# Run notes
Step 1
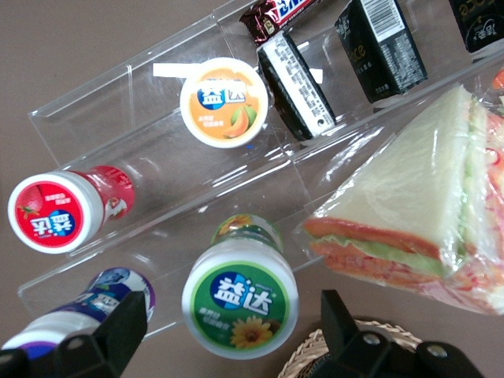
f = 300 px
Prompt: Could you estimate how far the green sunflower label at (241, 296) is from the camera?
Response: The distance between the camera and the green sunflower label at (241, 296) comes out to 13.8cm.

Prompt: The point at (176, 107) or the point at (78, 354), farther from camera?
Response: Comparing the point at (78, 354) and the point at (176, 107), the more distant object is the point at (176, 107).

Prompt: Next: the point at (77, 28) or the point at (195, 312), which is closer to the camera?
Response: Between the point at (195, 312) and the point at (77, 28), the nearer to the camera turns out to be the point at (195, 312).

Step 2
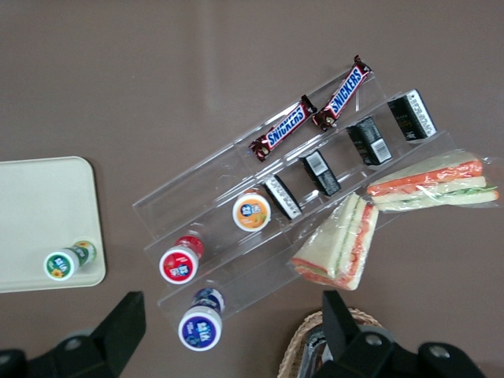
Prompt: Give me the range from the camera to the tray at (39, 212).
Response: The camera sees the tray at (39, 212) at a depth of 61.1cm.

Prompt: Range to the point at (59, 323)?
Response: The z-distance from the camera to the point at (59, 323) is 63.5cm.

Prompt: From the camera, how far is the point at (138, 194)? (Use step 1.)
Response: Along the camera's viewing axis, the point at (138, 194) is 36.6cm out.

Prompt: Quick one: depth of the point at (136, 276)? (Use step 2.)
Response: The point at (136, 276) has a depth from the camera of 62.6cm.

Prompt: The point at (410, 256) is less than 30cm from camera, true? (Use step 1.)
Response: Yep

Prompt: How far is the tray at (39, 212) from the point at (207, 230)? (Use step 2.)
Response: The distance from the tray at (39, 212) to the point at (207, 230) is 34.4cm.

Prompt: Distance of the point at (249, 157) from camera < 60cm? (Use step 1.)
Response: Yep

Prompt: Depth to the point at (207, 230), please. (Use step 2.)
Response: The depth of the point at (207, 230) is 61.4cm.

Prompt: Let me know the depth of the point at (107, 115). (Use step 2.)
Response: The point at (107, 115) is at a depth of 59.5cm.

